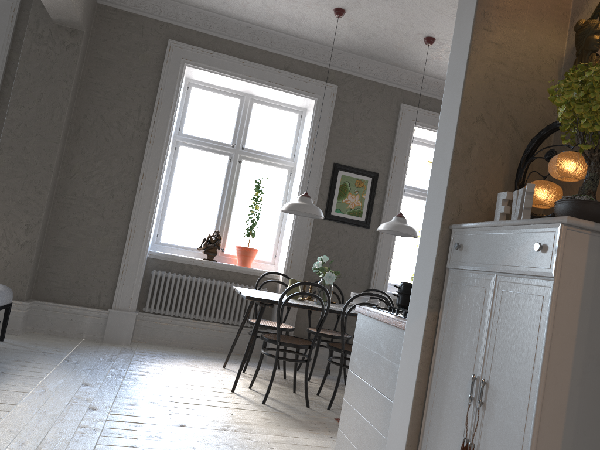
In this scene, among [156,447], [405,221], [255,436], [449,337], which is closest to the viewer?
[449,337]

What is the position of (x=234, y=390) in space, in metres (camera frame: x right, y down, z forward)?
(-0.66, 1.24, 3.89)

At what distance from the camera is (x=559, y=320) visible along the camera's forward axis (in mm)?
1463

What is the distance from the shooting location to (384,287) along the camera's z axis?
18.3 feet

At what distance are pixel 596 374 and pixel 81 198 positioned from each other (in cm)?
459

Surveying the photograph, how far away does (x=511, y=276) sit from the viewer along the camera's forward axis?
1.66 metres

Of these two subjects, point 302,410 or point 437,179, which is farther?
point 302,410

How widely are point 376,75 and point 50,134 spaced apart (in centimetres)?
329

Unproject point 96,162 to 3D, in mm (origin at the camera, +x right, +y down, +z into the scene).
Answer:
(-2130, -590, 4904)

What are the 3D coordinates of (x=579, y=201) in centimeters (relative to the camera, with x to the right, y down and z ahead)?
(79, -7, 159)

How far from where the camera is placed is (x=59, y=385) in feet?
10.9

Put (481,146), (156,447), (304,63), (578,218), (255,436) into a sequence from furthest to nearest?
(304,63) > (255,436) > (156,447) > (481,146) > (578,218)

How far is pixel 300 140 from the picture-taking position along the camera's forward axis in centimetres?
581

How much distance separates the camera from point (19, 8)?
4.76m

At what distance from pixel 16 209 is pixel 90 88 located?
51.6 inches

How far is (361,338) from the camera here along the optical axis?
9.26 ft

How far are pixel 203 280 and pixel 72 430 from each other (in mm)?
2664

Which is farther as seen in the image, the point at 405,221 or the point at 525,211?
the point at 405,221

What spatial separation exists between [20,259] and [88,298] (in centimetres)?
67

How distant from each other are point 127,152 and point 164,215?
783mm

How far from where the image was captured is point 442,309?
6.72 feet

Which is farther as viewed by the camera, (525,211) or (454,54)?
(454,54)

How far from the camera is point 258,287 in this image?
547cm
